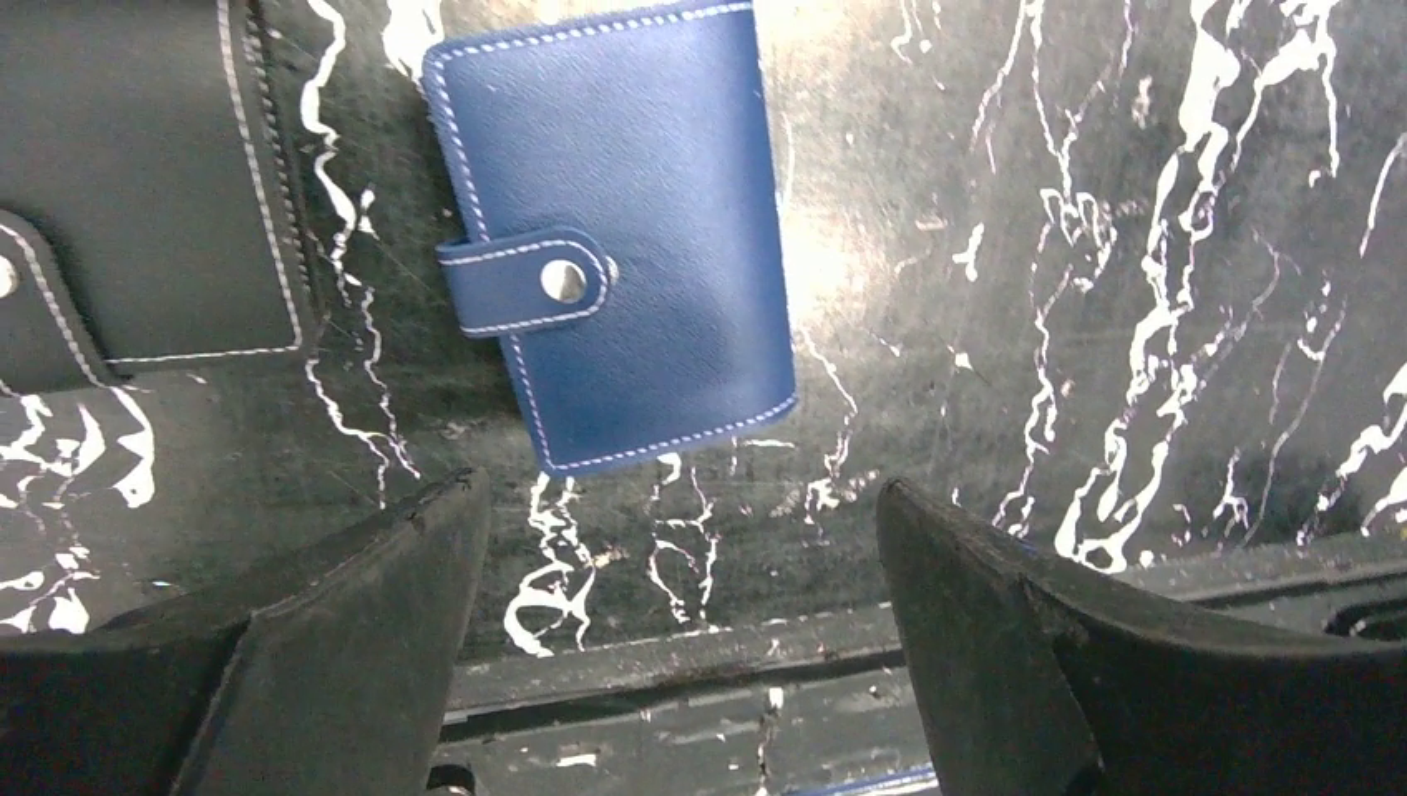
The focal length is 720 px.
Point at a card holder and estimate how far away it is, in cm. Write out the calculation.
Position in the image: (613, 266)
Opposite edges: (439, 263), (777, 220)
Apparent size = √((777 - 439)² + (263 - 220)²) = 341 px
Actual size ≈ 8.0 cm
Distance from the camera = focal length × actual size / apparent size = 720 × 8.0 / 341 = 16.9 cm
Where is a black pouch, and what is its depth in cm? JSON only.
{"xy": [153, 241], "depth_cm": 14.2}
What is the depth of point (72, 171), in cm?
13.4
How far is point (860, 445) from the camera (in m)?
0.233
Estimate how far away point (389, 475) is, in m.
0.197
